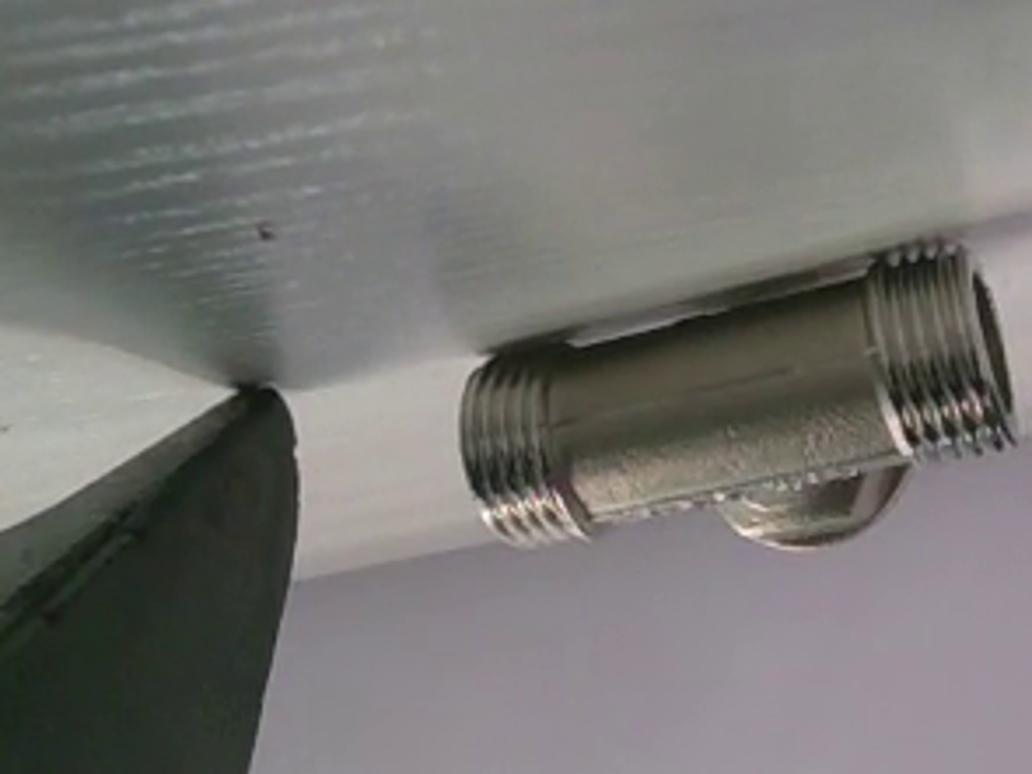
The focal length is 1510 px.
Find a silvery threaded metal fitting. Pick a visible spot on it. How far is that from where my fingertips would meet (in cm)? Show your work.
Where the fingertips would meet: at (670, 417), depth ≈ 14.9 cm
Silvery threaded metal fitting: at (767, 408), depth ≈ 13.7 cm
Forward = object depth - fingertip depth = 13.7 - 14.9 = -1.2 cm
Right of the fingertips ≈ 0.9 cm
Down from the fingertips ≈ -0.2 cm
Distance = √(forward² + right² + down²) = √((-1.2)² + 0.9² + (-0.2)²) = 1.5 cm
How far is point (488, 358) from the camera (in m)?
0.147
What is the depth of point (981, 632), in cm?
77.0
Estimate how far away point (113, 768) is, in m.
0.101
